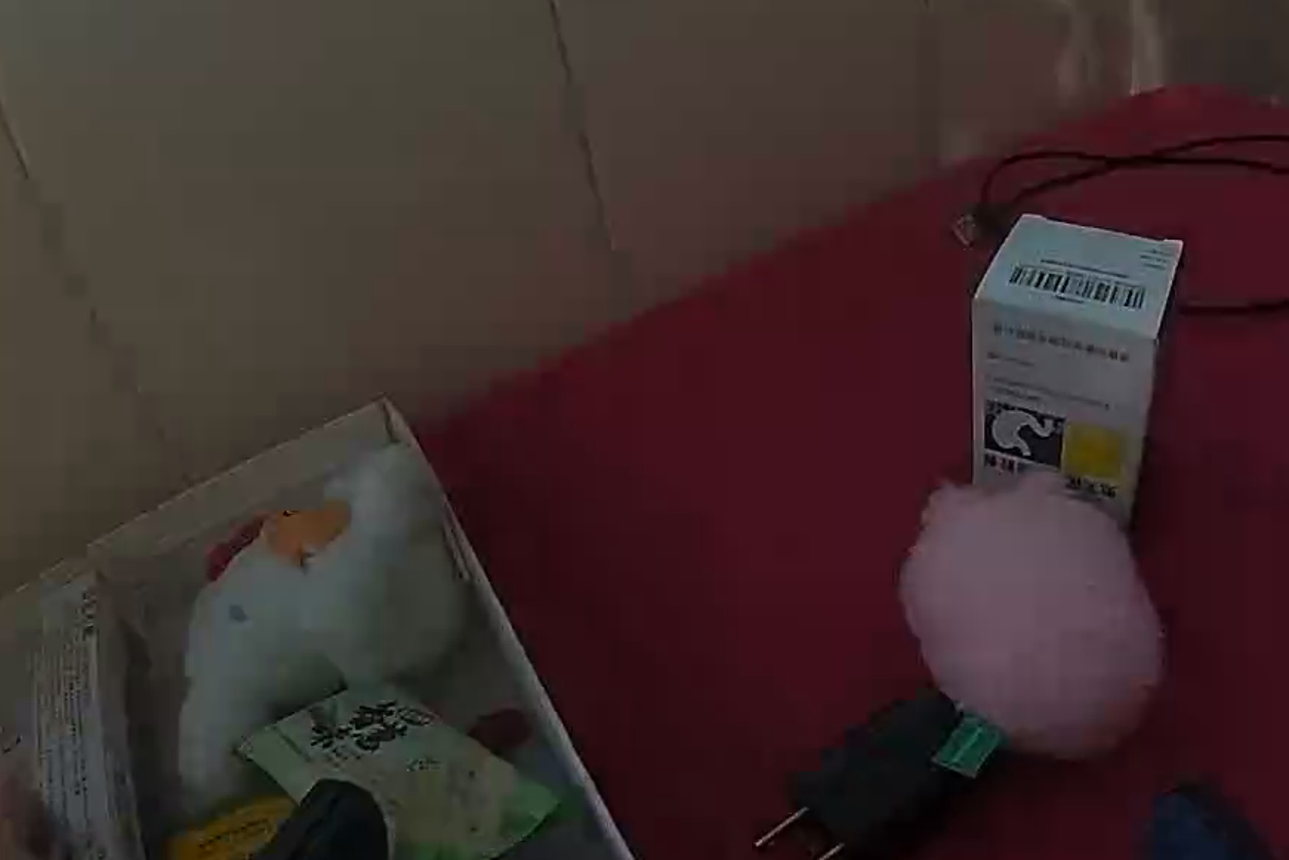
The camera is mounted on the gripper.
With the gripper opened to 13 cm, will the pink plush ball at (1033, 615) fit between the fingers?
Yep
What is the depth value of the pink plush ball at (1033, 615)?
Roughly 20.2 cm
